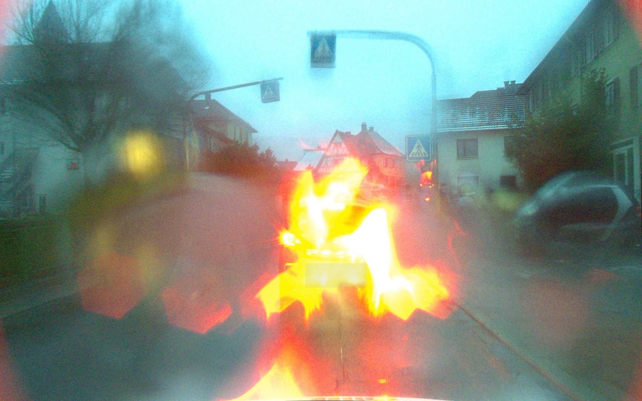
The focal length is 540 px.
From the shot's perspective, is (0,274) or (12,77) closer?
(0,274)

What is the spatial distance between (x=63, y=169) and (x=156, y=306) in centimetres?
2503

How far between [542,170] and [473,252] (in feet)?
24.0

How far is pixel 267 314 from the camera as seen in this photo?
7197mm

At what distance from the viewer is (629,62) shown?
17.5 metres

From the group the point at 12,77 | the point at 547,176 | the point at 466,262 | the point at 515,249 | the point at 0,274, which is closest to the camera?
the point at 0,274

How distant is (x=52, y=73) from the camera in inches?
621

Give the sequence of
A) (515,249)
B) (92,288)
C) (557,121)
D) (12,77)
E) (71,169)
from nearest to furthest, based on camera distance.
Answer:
(92,288) < (515,249) < (12,77) < (557,121) < (71,169)

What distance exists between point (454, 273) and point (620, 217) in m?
4.41

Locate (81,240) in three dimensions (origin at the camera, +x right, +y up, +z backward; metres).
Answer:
(-4.87, -0.81, -10.74)

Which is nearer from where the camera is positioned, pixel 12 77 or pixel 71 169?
pixel 12 77

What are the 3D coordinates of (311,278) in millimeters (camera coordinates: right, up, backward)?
(-202, -1024, -7153)

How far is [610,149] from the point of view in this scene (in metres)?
18.1

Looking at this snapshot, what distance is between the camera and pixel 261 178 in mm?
34313

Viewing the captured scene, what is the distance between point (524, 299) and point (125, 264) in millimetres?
8369

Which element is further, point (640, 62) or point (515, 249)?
point (640, 62)

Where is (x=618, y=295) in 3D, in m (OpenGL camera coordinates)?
(4.11, -1.32, -7.60)

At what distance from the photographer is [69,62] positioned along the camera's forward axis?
15285mm

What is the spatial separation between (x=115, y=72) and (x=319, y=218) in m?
12.9

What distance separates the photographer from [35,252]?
9090 millimetres

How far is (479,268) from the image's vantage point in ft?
34.7

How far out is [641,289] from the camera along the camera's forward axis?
7.95 metres

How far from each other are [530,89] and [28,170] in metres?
29.7
